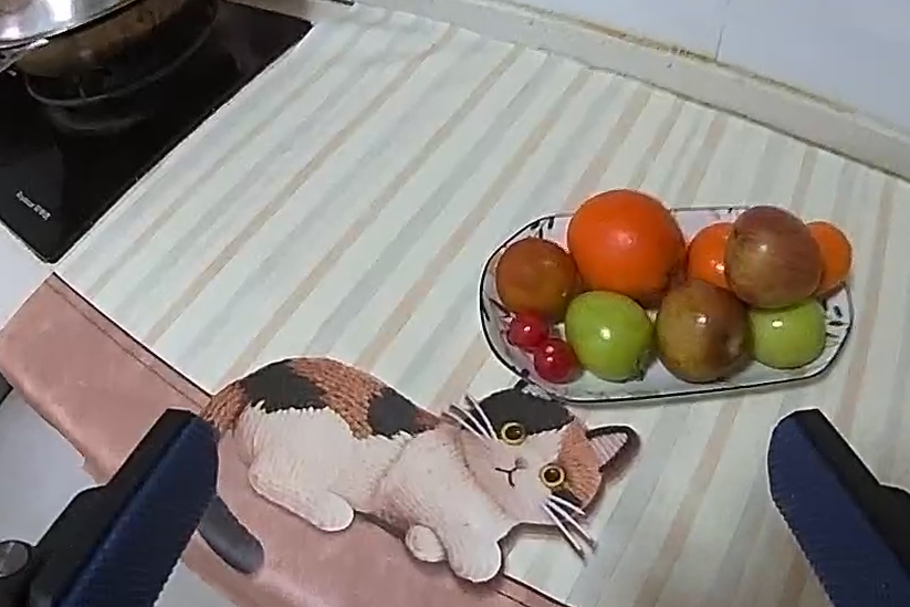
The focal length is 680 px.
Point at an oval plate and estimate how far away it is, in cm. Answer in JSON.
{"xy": [757, 376], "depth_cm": 42.9}
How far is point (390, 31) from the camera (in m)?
0.732
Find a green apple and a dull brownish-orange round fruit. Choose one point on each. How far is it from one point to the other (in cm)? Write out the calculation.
Green apple: pixel (609, 332), depth: about 41.5 cm
Dull brownish-orange round fruit: pixel (536, 271), depth: about 43.9 cm
Gap across the image: about 5.8 cm
Depth gap = 43.9 - 41.5 = 2.4 cm
Total distance = sqrt(gap across the image^2 + depth gap^2) = sqrt(5.8^2 + 2.4^2) = 6.3 cm
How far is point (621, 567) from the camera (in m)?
0.363
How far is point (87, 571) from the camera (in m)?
0.066
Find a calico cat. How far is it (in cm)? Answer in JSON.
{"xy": [333, 446], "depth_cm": 42.0}
